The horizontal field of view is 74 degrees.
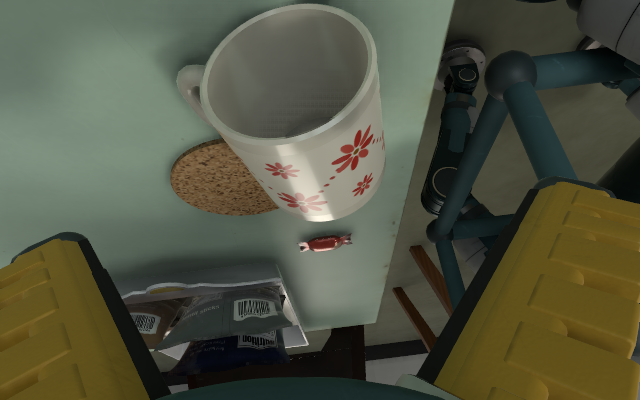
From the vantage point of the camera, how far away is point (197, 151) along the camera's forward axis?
0.276m

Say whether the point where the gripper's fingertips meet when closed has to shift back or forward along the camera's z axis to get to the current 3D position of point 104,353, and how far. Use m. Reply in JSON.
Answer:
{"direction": "back", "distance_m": 0.044}

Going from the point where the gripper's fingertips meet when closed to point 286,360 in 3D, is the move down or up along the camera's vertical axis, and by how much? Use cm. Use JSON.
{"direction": "down", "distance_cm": 14.3}

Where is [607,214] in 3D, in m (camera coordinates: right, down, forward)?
(0.060, 0.003, 0.089)

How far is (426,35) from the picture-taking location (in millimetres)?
222

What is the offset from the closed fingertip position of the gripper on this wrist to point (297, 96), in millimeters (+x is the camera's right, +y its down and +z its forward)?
(-10, -74, 128)

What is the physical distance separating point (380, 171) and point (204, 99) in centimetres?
9.8

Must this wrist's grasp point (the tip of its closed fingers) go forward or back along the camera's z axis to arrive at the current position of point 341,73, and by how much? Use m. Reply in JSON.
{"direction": "forward", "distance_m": 0.106}

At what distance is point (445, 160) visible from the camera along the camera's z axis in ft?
1.956

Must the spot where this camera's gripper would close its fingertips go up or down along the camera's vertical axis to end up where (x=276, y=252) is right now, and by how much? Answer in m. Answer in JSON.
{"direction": "down", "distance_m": 0.042}

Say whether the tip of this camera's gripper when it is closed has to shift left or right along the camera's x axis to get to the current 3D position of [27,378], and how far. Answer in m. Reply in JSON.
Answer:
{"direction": "left", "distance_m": 0.046}

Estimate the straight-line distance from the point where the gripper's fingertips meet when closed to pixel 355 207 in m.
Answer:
0.115

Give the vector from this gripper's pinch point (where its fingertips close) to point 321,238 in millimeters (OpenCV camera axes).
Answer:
(4, 24, 302)

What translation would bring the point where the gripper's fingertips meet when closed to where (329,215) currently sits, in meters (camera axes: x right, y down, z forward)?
(0.008, -0.006, 0.111)

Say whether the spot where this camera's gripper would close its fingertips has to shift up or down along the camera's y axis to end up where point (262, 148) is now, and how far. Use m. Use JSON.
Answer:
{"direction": "up", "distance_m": 0.034}

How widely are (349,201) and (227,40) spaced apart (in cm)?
9.8

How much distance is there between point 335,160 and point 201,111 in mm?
98

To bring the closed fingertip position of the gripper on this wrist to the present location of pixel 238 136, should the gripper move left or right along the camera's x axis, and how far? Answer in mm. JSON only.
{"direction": "left", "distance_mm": 29}

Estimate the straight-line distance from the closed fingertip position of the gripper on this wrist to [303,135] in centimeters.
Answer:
5.9

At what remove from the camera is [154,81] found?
229 mm
